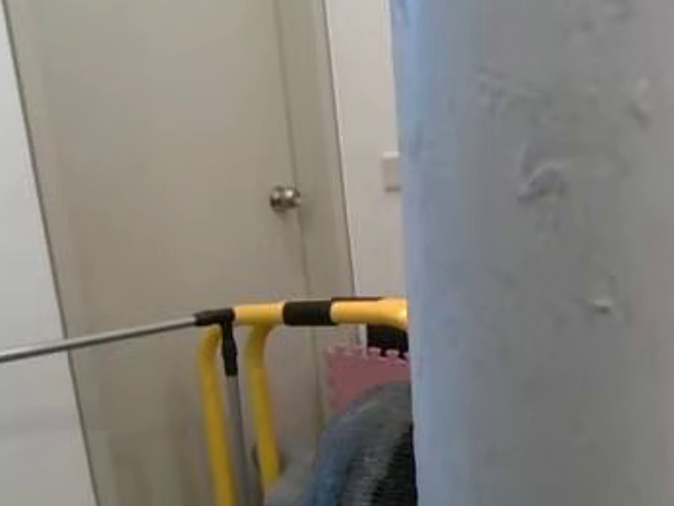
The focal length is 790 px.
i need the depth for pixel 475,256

about 0.057 metres

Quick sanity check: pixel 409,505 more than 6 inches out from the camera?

no

